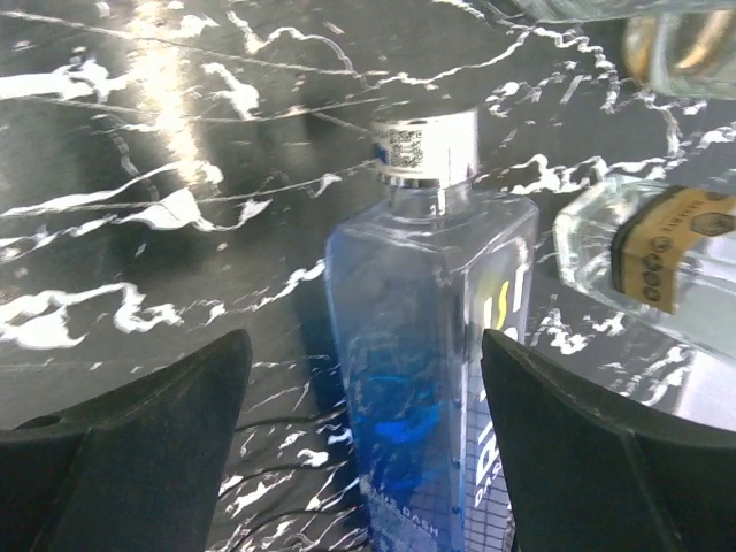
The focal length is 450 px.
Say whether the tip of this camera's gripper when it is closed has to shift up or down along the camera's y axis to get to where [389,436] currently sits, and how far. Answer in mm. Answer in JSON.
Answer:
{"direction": "down", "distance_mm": 45}

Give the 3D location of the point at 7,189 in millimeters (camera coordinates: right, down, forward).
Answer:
(-112, -28, 139)

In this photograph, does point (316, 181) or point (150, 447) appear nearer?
point (150, 447)

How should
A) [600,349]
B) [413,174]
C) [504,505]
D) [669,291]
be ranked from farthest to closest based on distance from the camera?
1. [600,349]
2. [669,291]
3. [504,505]
4. [413,174]

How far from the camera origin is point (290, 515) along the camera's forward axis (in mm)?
260

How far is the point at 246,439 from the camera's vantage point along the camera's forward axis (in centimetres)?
22.3

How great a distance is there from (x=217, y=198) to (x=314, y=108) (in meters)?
0.051

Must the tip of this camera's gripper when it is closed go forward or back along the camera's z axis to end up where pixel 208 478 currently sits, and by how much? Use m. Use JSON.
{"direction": "back", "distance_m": 0.037}

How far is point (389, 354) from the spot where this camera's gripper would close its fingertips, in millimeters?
17

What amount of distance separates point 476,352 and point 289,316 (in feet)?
0.298

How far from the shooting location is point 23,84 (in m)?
0.131

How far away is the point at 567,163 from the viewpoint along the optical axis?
26.1 cm

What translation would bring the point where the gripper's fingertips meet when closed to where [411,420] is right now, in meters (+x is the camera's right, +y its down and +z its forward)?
(0.018, 0.034, 0.024)

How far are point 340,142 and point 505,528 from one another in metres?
0.191

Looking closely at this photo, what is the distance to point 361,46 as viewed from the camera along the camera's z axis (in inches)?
6.92

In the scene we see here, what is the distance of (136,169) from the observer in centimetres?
15.4

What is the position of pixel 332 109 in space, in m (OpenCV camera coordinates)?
(-0.014, -0.068, 0.180)

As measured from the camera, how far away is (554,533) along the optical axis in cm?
9.1

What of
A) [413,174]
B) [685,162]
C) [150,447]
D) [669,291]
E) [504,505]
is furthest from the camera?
[685,162]

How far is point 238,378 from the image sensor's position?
0.138 m

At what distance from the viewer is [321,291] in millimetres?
211

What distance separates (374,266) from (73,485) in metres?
0.101

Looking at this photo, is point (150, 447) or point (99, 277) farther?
point (99, 277)

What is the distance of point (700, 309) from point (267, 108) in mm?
218

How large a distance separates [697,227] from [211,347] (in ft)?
0.760

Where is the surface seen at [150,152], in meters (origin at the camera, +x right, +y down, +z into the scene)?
(-0.075, -0.044, 0.154)

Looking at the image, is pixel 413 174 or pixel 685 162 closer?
pixel 413 174
